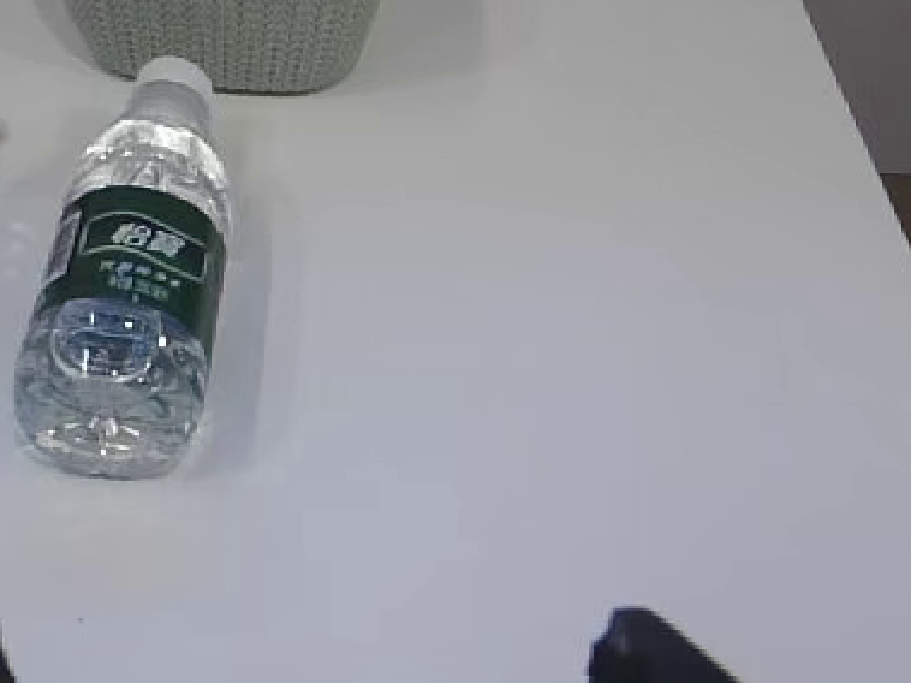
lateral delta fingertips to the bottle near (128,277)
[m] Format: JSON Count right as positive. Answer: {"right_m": -0.048}
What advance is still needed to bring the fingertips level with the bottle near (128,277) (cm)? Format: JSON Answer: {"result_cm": 25.7}
